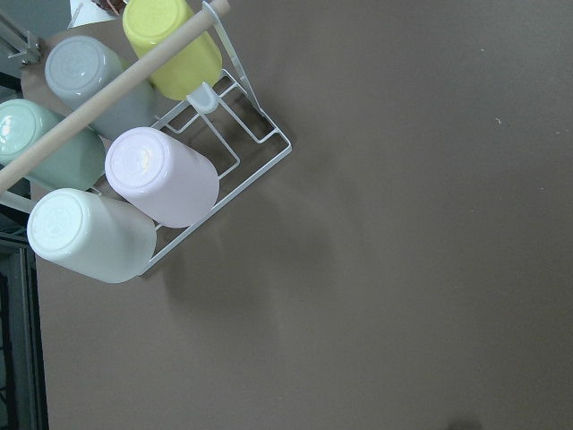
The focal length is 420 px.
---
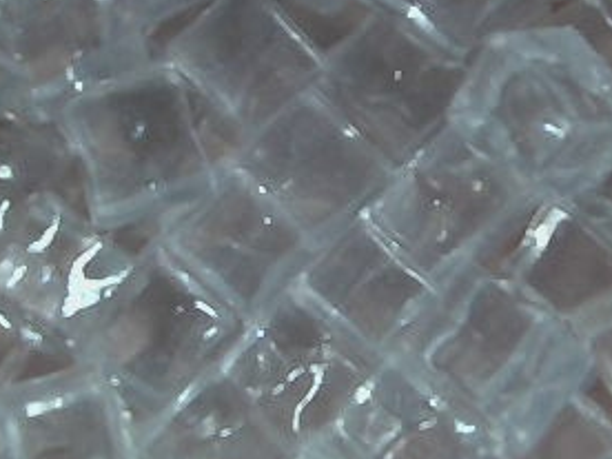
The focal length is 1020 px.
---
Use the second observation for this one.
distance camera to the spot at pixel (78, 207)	6.8 inches
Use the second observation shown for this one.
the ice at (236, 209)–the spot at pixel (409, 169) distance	1.2 inches
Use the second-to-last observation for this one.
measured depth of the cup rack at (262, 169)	18.2 inches
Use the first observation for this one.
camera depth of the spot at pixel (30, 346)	47.7 inches
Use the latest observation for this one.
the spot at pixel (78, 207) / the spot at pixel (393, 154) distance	2.2 inches
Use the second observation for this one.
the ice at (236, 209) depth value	7.0 inches
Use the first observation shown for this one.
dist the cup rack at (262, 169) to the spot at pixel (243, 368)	8.4 inches
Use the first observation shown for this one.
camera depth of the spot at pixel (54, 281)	18.7 inches
